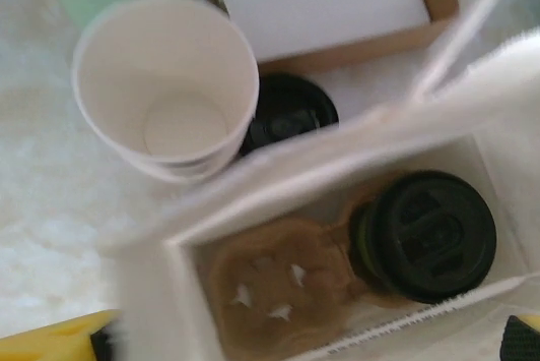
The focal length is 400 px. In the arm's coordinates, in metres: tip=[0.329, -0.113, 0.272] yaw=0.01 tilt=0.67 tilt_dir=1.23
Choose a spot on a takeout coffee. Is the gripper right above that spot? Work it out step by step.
Takeout coffee: at (431, 236)
Spot straight below the gripper: (242, 278)
Error right in the picture ≈ 0.117 m
Error up in the picture ≈ 0.031 m
Picture right, in the arm's axes = (cos(yaw), sin(yaw)) = (cos(0.01), sin(0.01)) = (1.000, 0.010)
Picture up, in the arm's axes = (-sin(yaw), cos(yaw)) = (-0.010, 1.000)
Move = error right × picture right + error up × picture up = 0.117 × (1.000, 0.010) + 0.031 × (-0.010, 1.000) = (0.117, 0.032) m
New position = tip + move = (0.329, -0.113) + (0.117, 0.032) = (0.446, -0.081) m
Distance to move = √(0.117² + 0.032²) = 0.121 m
Lined up (within 0.02 m)? 0.121 ≥ 0.02, so no
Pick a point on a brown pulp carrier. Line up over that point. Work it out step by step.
Brown pulp carrier: at (269, 290)
Spot straight below the gripper: (242, 278)
Error right in the picture ≈ 0.021 m
Error up in the picture ≈ -0.008 m
Picture right, in the arm's axes = (cos(yaw), sin(yaw)) = (cos(0.01), sin(0.01)) = (1.000, 0.010)
Picture up, in the arm's axes = (-sin(yaw), cos(yaw)) = (-0.010, 1.000)
Move = error right × picture right + error up × picture up = 0.021 × (1.000, 0.010) + (-0.008) × (-0.010, 1.000) = (0.021, -0.008) m
New position = tip + move = (0.329, -0.113) + (0.021, -0.008) = (0.350, -0.121) m
Distance to move = √(0.021² + (-0.008)²) = 0.022 m
Lined up already (within 0.02 m)? 0.022 ≥ 0.02, so no
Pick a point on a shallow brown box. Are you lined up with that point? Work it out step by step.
Shallow brown box: at (439, 2)
Spot straight below the gripper: (242, 278)
Error right in the picture ≈ 0.180 m
Error up in the picture ≈ 0.264 m
Picture right, in the arm's axes = (cos(yaw), sin(yaw)) = (cos(0.01), sin(0.01)) = (1.000, 0.010)
Picture up, in the arm's axes = (-sin(yaw), cos(yaw)) = (-0.010, 1.000)
Move = error right × picture right + error up × picture up = 0.180 × (1.000, 0.010) + 0.264 × (-0.010, 1.000) = (0.177, 0.266) m
New position = tip + move = (0.329, -0.113) + (0.177, 0.266) = (0.506, 0.153) m
Distance to move = √(0.177² + 0.266²) = 0.320 m
Lined up (within 0.02 m)? 0.320 ≥ 0.02, so no
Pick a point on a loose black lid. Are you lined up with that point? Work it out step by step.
Loose black lid: at (294, 107)
Spot straight below the gripper: (242, 278)
Error right in the picture ≈ 0.040 m
Error up in the picture ≈ 0.147 m
Picture right, in the arm's axes = (cos(yaw), sin(yaw)) = (cos(0.01), sin(0.01)) = (1.000, 0.010)
Picture up, in the arm's axes = (-sin(yaw), cos(yaw)) = (-0.010, 1.000)
Move = error right × picture right + error up × picture up = 0.040 × (1.000, 0.010) + 0.147 × (-0.010, 1.000) = (0.039, 0.147) m
New position = tip + move = (0.329, -0.113) + (0.039, 0.147) = (0.368, 0.034) m
Distance to move = √(0.039² + 0.147²) = 0.152 m
Lined up (within 0.02 m)? 0.152 ≥ 0.02, so no
